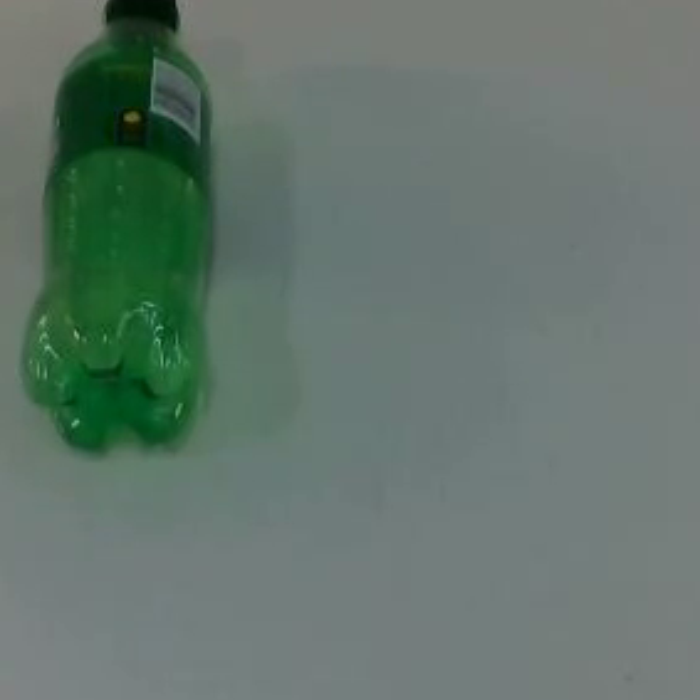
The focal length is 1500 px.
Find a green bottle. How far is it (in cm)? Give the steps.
Position in the image: (112, 350)
Opposite edges: (45, 207), (210, 216)
Size in pixels = √((210 - 45)² + (216 - 207)²) = 165 px
Physical size ≈ 5.9 cm
Depth = focal length × physical size / size in pixels = 1500 × 5.9 / 165 = 53.6 cm
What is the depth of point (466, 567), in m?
0.48
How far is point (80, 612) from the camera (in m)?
0.48
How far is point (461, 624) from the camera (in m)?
0.47
